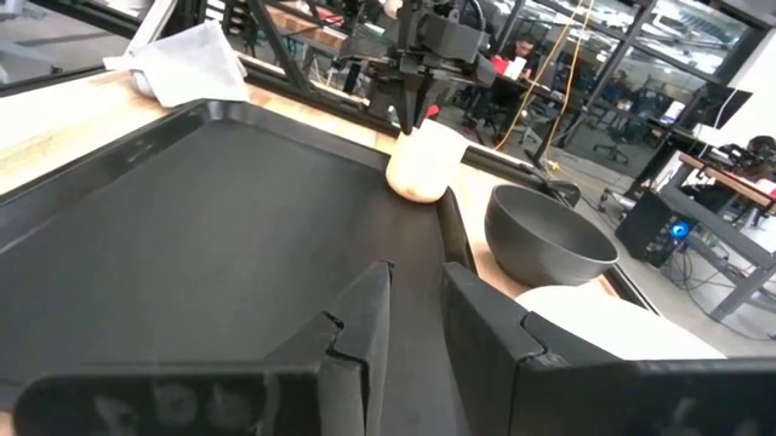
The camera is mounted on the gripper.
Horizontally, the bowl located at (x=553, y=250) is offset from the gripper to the right.
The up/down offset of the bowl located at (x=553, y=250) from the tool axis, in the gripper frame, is 11.0 cm down.
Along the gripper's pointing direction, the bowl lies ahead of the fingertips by 25.4 cm.
